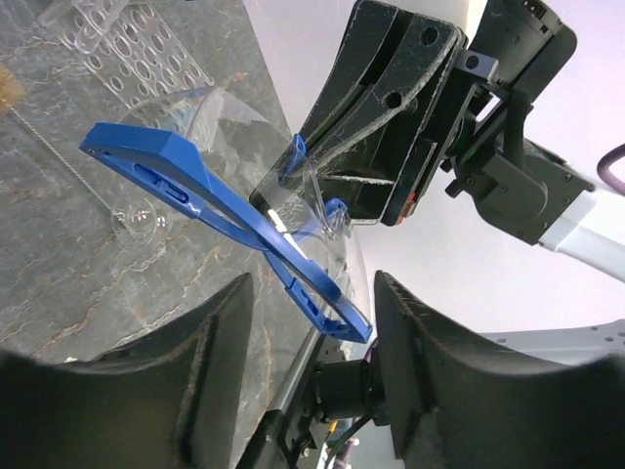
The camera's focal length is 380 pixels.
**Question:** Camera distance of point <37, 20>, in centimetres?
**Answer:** That's 24.1cm.

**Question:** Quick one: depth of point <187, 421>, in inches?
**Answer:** Around 2.4in.

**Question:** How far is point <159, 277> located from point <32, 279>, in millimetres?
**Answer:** About 88mm.

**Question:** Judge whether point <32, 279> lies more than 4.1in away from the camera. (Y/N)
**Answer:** Y

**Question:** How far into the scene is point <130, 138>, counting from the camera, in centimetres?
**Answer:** Somewhere near 10.0cm.

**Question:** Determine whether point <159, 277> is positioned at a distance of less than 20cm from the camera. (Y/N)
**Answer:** N

